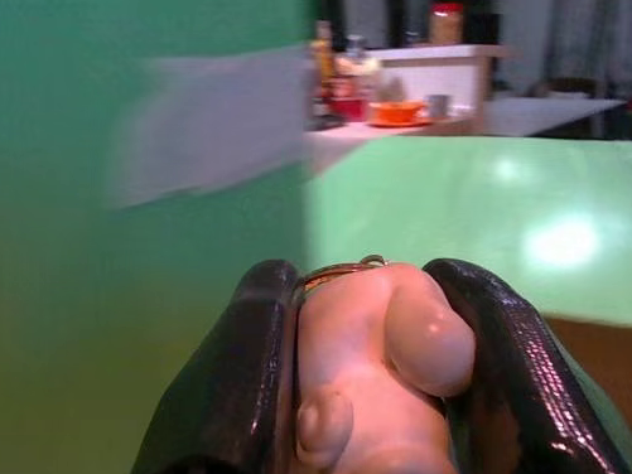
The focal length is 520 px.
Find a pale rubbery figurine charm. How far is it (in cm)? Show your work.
Pixel: (385, 348)
Opposite edges: (299, 388), (457, 394)
Size in pixels = sqrt((457 - 299)^2 + (394 - 388)^2) = 158 px
Actual size ≈ 2.2 cm
Depth = focal length * actual size / size in pixels = 520 * 2.2 / 158 = 7.2 cm
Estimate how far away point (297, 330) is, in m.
0.08
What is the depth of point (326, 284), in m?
0.09
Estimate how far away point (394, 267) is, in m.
0.09
